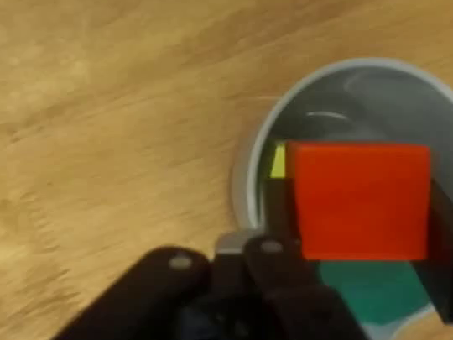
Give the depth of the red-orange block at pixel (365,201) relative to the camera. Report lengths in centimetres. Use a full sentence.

The estimated depth of the red-orange block at pixel (365,201) from the camera is 15.6 cm.

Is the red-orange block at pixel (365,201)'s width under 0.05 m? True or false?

True

